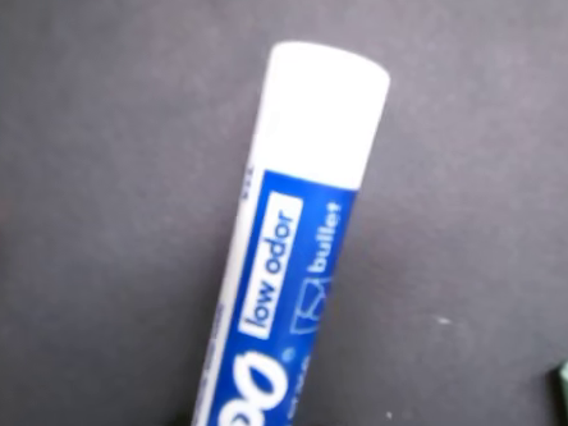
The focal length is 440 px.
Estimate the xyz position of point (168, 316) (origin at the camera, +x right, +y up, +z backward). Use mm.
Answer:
(-23, -20, -87)

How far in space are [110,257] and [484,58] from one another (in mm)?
76

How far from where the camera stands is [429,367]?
0.080 m

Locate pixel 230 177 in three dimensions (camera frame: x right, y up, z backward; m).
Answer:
(-0.010, 0.007, -0.082)

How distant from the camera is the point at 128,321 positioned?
0.291 feet

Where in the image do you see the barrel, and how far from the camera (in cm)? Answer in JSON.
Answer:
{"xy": [274, 312], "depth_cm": 6.1}

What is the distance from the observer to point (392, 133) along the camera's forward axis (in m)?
0.077

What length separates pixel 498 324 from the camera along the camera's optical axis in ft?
0.253

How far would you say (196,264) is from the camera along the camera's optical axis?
0.085 metres

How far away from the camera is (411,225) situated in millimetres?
78

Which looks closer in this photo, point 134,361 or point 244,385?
point 244,385

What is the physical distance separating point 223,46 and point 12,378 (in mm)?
81

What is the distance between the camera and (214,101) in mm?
81

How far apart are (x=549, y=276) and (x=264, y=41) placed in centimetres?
6.3

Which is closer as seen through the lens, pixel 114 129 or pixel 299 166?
pixel 299 166

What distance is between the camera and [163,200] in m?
0.085

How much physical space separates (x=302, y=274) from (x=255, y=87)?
0.121 feet
